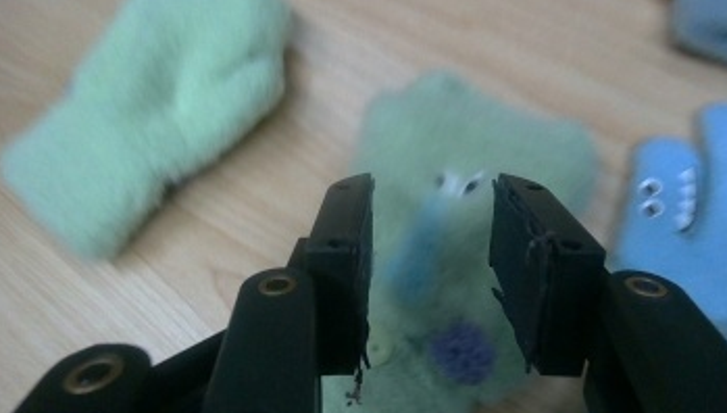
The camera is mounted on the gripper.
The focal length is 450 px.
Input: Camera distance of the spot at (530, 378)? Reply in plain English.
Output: Judging by eye, the spot at (530, 378) is 12.6 cm from the camera.
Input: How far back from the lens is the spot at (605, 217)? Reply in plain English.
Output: The spot at (605, 217) is at a depth of 13.6 cm.
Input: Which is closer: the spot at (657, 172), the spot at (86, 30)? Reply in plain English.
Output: Between the spot at (657, 172) and the spot at (86, 30), the one that comes first in depth is the spot at (657, 172).
